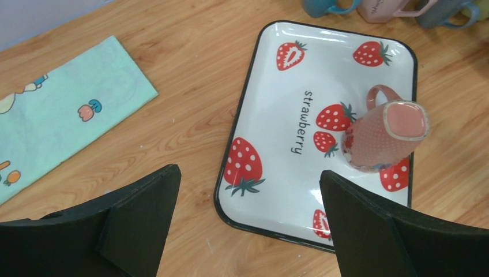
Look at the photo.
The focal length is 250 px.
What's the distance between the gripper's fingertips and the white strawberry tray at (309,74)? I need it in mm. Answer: Approx. 314 mm
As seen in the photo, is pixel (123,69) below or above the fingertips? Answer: Above
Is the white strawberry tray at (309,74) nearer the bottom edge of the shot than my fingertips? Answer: No
